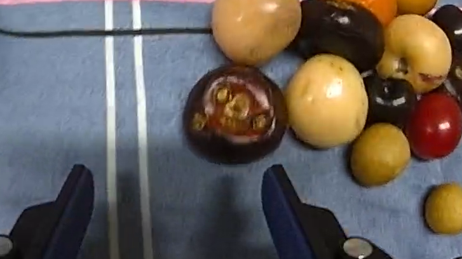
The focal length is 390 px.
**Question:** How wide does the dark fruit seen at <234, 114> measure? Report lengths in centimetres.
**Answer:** Approx. 4.2 cm.

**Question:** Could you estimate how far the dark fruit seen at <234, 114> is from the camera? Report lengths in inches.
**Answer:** Approx. 6.0 in.

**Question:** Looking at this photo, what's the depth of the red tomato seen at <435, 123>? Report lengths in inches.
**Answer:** Approx. 6.0 in.

